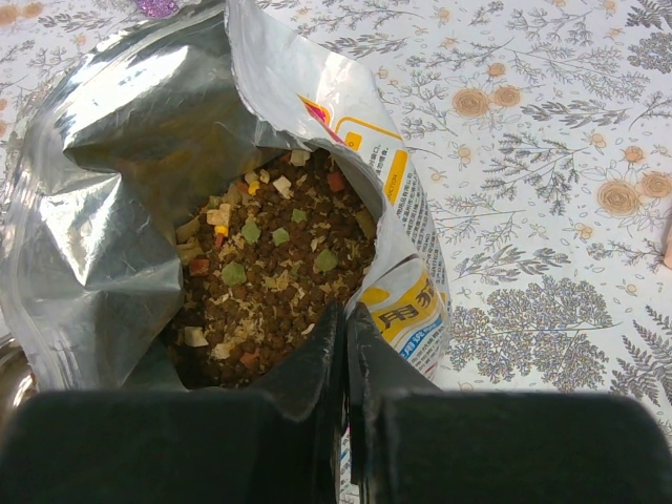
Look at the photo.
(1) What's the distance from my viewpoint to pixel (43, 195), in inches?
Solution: 7.9 in.
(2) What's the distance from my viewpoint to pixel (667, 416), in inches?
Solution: 14.3 in.
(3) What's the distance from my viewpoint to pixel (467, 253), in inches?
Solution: 17.2 in.
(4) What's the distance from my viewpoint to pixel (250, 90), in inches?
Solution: 6.2 in.
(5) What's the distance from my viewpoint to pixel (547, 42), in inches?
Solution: 20.5 in.
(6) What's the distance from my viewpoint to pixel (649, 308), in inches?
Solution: 15.6 in.
